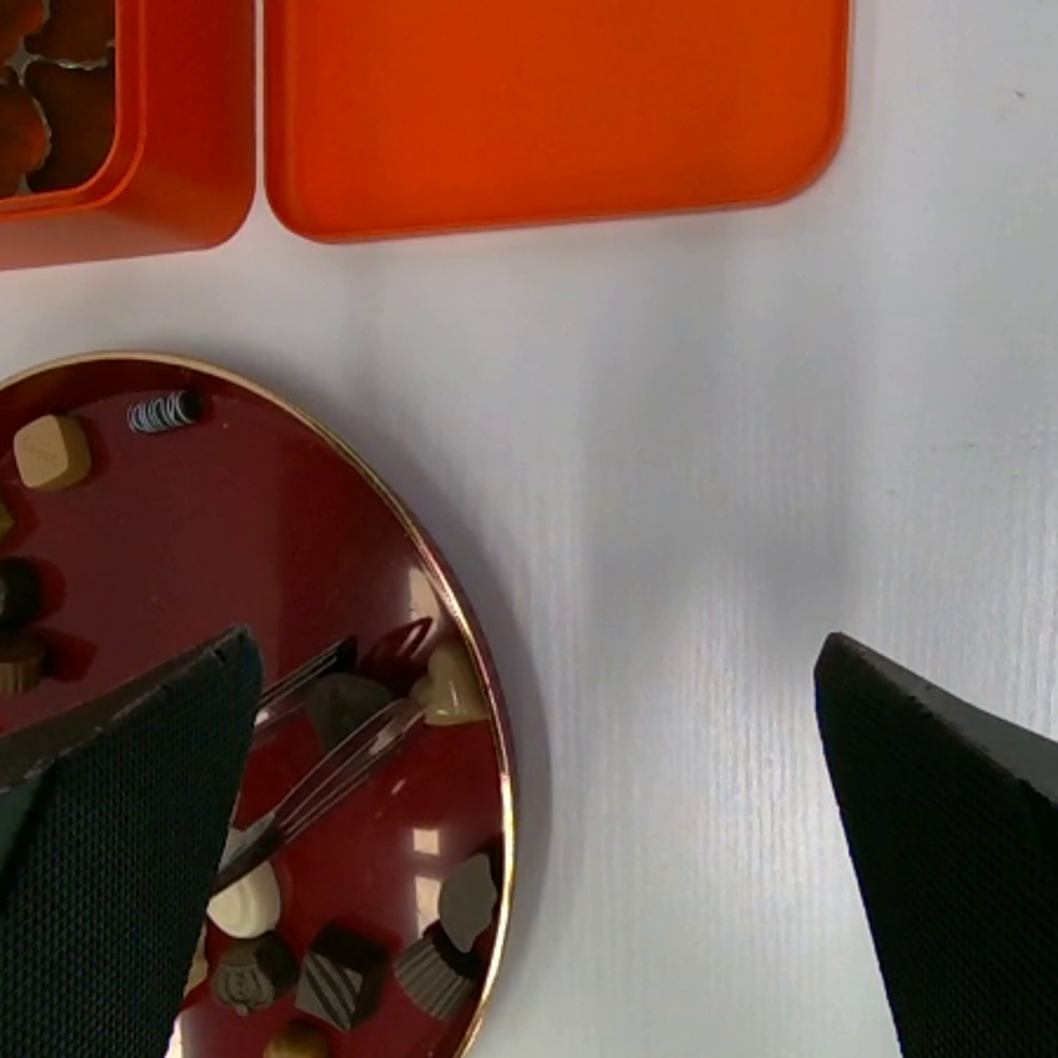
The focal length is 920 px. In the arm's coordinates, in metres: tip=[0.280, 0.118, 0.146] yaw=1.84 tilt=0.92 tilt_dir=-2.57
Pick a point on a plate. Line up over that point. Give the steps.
Plate: at (210, 525)
Going straight down, the gripper lands at: (703, 598)
Gap right in the picture ~ -0.176 m
Gap up in the picture ~ 0.020 m
Picture right, in the arm's axes = (cos(yaw), sin(yaw)) = (cos(1.84), sin(1.84)) = (-0.266, 0.964)
Picture up, in the arm's axes = (-sin(yaw), cos(yaw)) = (-0.964, -0.266)
Move = gap right * picture right + gap up * picture up = -0.176 * (-0.266, 0.964) + 0.020 * (-0.964, -0.266) = (0.028, -0.175) m
New position = tip + move = (0.280, 0.118) + (0.028, -0.175) = (0.308, -0.057) m
Distance to move = sqrt(0.028**2 + (-0.175)**2) = 0.177 m
Lined up already (within 0.02 m)? 0.177 >= 0.02, so no
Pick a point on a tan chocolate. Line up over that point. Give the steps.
Tan chocolate: at (55, 459)
Going straight down, the gripper lands at: (703, 598)
Gap right in the picture ~ -0.238 m
Gap up in the picture ~ 0.044 m
Picture right, in the arm's axes = (cos(yaw), sin(yaw)) = (cos(1.84), sin(1.84)) = (-0.266, 0.964)
Picture up, in the arm's axes = (-sin(yaw), cos(yaw)) = (-0.964, -0.266)
Move = gap right * picture right + gap up * picture up = -0.238 * (-0.266, 0.964) + 0.044 * (-0.964, -0.266) = (0.021, -0.241) m
New position = tip + move = (0.280, 0.118) + (0.021, -0.241) = (0.301, -0.123) m
Distance to move = sqrt(0.021**2 + (-0.241)**2) = 0.242 m
Lined up already (within 0.02 m)? 0.242 >= 0.02, so no
